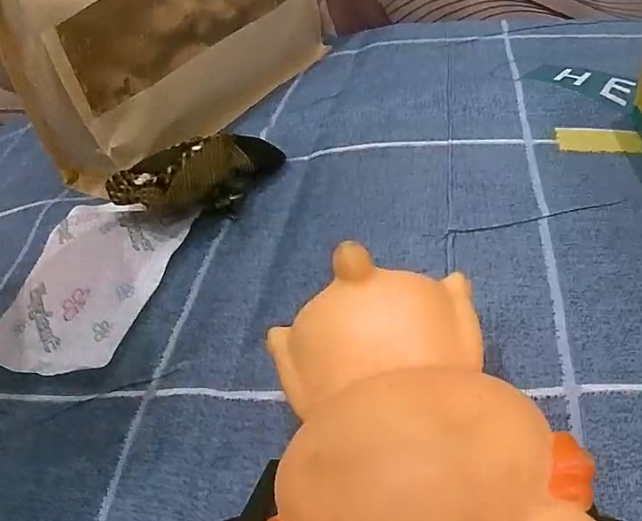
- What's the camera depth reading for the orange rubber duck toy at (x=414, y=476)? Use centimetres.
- approximately 7.1 centimeters
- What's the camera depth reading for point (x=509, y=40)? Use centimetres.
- approximately 29.1 centimeters
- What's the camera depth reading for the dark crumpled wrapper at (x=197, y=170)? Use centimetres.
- approximately 20.6 centimeters
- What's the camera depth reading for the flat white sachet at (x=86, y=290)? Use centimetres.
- approximately 19.6 centimeters
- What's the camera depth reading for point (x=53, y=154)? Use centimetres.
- approximately 27.9 centimeters
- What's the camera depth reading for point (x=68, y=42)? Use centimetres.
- approximately 20.7 centimeters
